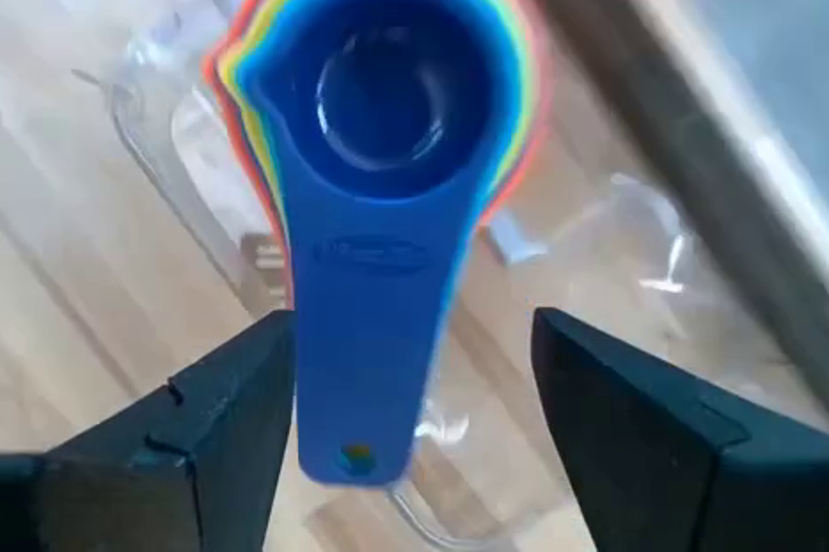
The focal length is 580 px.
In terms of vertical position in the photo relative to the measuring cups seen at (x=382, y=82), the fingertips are further down.
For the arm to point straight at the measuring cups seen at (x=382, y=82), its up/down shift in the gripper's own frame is 42 millimeters up.
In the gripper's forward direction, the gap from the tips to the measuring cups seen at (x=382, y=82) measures 42 millimeters.
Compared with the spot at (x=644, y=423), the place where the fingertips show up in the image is higher.
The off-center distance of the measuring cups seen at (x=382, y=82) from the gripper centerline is 7 millimeters to the left.
